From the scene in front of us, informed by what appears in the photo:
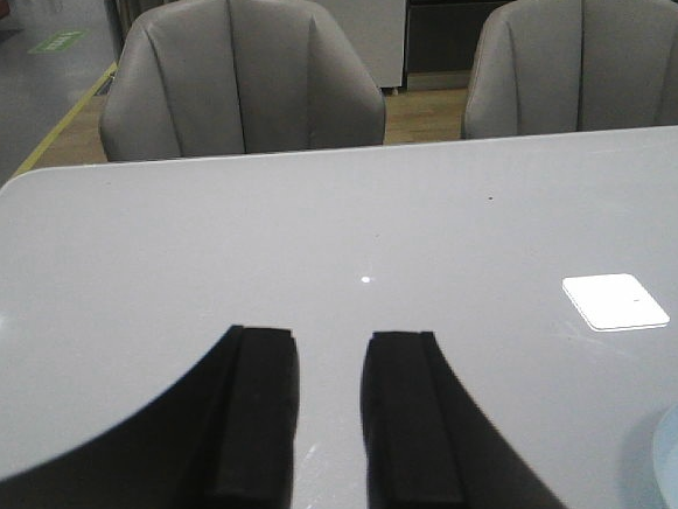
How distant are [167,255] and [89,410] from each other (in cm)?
21.2

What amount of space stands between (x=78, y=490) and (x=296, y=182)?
69.4cm

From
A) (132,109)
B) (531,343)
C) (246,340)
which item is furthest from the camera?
(132,109)

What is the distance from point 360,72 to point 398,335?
0.955 m

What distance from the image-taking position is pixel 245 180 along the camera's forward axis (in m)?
0.757

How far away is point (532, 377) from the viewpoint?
453 millimetres

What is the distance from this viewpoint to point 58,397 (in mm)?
450

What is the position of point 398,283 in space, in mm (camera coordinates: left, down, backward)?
(-58, 28, -560)

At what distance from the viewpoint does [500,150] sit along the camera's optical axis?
815mm

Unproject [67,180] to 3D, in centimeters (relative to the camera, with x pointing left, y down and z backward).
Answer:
(36.5, -10.0, -76.9)

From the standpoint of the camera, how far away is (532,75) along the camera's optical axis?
996 millimetres

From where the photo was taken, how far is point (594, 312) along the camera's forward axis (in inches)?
20.32

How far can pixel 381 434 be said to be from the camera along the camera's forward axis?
0.086m

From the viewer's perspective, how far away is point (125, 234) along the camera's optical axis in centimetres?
65.0

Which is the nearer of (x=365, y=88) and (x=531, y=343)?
(x=531, y=343)

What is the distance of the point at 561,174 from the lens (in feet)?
2.443

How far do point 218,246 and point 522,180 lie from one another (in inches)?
15.44

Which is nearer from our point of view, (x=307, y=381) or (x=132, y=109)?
(x=307, y=381)

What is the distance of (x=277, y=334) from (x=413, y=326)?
0.402 metres

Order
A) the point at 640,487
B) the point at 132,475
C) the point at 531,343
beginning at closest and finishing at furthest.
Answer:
the point at 132,475 → the point at 640,487 → the point at 531,343

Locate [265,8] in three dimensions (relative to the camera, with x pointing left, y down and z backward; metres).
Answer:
(0.134, -0.447, -1.032)

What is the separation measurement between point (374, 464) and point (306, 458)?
0.332 metres
